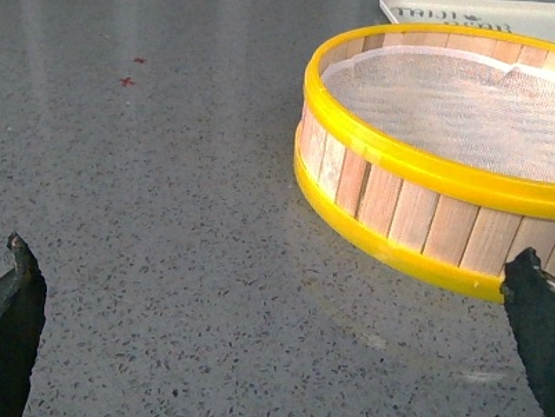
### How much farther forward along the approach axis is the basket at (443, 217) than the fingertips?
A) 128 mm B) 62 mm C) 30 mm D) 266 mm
A) 128 mm

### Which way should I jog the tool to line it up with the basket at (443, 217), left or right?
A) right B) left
A) right

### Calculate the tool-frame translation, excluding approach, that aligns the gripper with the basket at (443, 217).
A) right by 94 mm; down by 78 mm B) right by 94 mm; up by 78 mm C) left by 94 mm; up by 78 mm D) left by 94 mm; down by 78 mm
A) right by 94 mm; down by 78 mm

